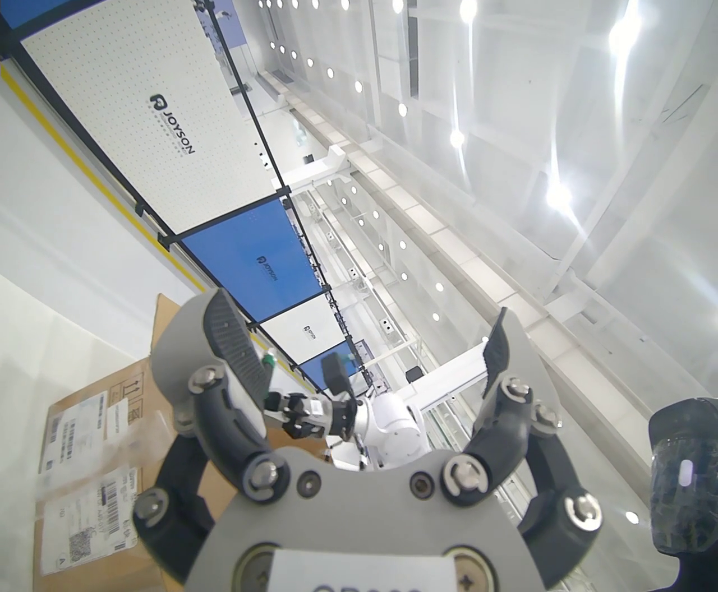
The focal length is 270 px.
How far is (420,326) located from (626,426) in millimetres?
4797

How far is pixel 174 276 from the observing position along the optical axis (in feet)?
7.22

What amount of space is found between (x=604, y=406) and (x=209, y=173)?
6.45m

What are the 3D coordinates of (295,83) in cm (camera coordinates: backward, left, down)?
(-900.5, 245.5, -742.4)

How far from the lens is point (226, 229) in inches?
97.50

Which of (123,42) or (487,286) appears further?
(487,286)

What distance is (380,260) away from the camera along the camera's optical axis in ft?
28.64

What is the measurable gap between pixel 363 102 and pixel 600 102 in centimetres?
571.4

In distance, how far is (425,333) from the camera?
7.74m

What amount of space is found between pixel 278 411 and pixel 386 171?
27.010ft

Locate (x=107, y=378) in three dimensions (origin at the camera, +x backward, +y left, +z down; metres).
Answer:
(-0.336, 0.343, 0.108)

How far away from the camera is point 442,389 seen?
17.516 feet

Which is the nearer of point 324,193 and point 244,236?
point 244,236

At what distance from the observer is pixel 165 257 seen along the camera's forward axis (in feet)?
7.24

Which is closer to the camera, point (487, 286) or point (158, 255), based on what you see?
point (158, 255)

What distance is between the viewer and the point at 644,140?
2851 millimetres

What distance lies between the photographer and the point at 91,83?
4.741 ft
